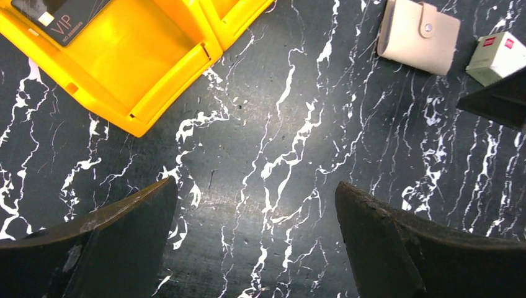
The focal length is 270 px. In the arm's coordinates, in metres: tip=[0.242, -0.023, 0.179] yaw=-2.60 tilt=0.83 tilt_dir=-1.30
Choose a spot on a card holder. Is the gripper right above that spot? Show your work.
Card holder: at (419, 30)
Where the gripper would land: (216, 155)
Gap right in the picture ≈ 0.254 m
Gap up in the picture ≈ 0.154 m
Picture right, in the arm's axes = (cos(yaw), sin(yaw)) = (cos(-2.60), sin(-2.60)) = (-0.857, -0.516)
Picture up, in the arm's axes = (-sin(yaw), cos(yaw)) = (0.516, -0.857)
Move = gap right × picture right + gap up × picture up = 0.254 × (-0.857, -0.516) + 0.154 × (0.516, -0.857) = (-0.138, -0.263) m
Target = tip + move = (0.242, -0.023) + (-0.138, -0.263) = (0.104, -0.286) m
Distance to move = √((-0.138)² + (-0.263)²) = 0.297 m
Lined up (within 0.02 m)? 0.297 ≥ 0.02, so no
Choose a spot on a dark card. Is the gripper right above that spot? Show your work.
Dark card: at (61, 17)
Where the gripper would land: (216, 155)
Gap right in the picture ≈ -0.146 m
Gap up in the picture ≈ 0.137 m
Picture right, in the arm's axes = (cos(yaw), sin(yaw)) = (cos(-2.60), sin(-2.60)) = (-0.857, -0.516)
Picture up, in the arm's axes = (-sin(yaw), cos(yaw)) = (0.516, -0.857)
Move = gap right × picture right + gap up × picture up = -0.146 × (-0.857, -0.516) + 0.137 × (0.516, -0.857) = (0.196, -0.042) m
Target = tip + move = (0.242, -0.023) + (0.196, -0.042) = (0.438, -0.065) m
Distance to move = √(0.196² + (-0.042)²) = 0.200 m
Lined up (within 0.02 m)? 0.200 ≥ 0.02, so no
